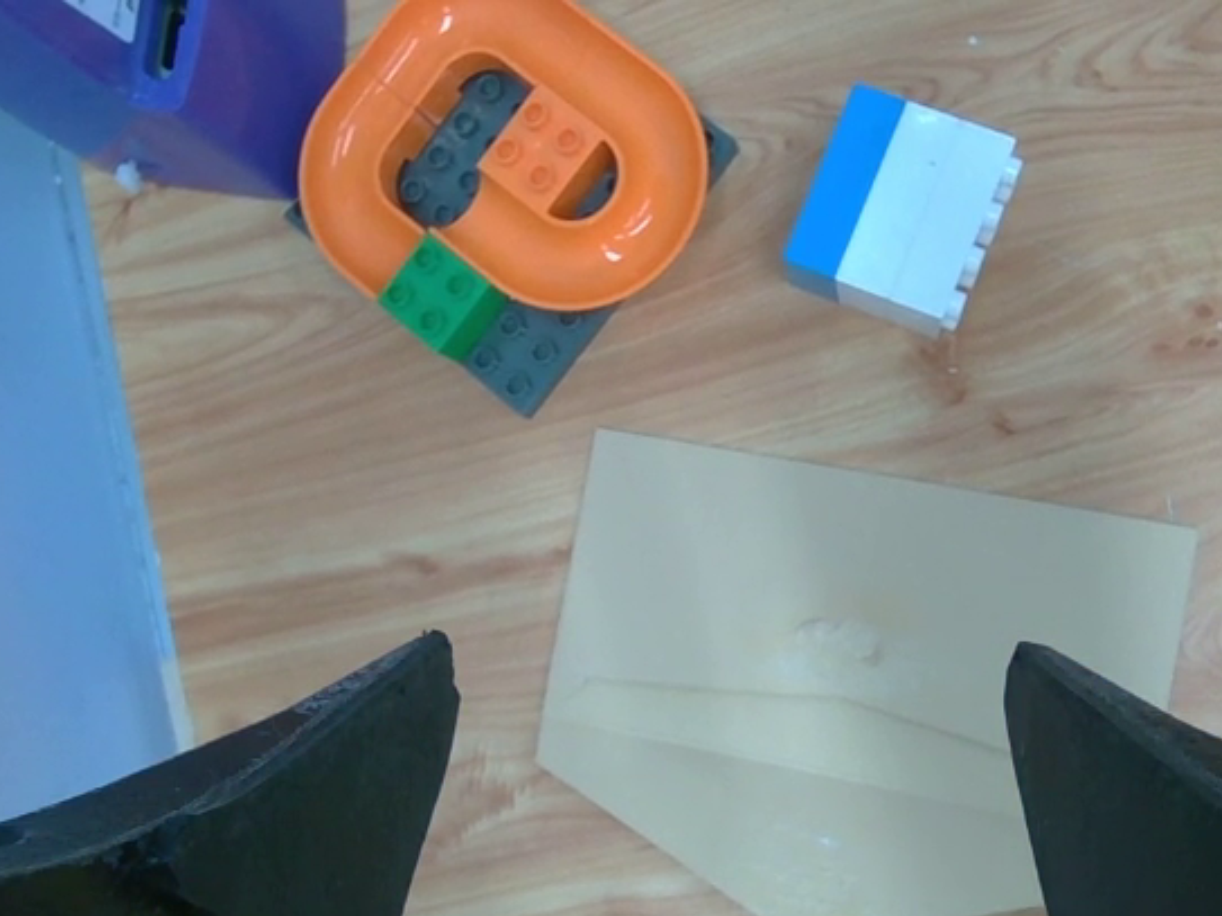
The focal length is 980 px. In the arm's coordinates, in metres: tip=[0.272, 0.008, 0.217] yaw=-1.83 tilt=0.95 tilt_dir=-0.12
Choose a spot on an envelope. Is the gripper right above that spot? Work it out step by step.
Envelope: at (802, 602)
Spot straight below the gripper: (830, 624)
Error right in the image ~ -0.010 m
Error up in the image ~ 0.008 m
Image right, in the arm's axes = (cos(yaw), sin(yaw)) = (cos(-1.83), sin(-1.83)) = (-0.256, -0.967)
Image up, in the arm's axes = (-sin(yaw), cos(yaw)) = (0.967, -0.256)
Move = error right * image right + error up * image up = -0.010 * (-0.256, -0.967) + 0.008 * (0.967, -0.256) = (0.010, 0.008) m
New position = tip + move = (0.272, 0.008) + (0.010, 0.008) = (0.282, 0.016) m
Distance to move = sqrt(0.010**2 + 0.008**2) = 0.013 m
Lined up (within 0.02 m)? 0.013 < 0.02, so yes
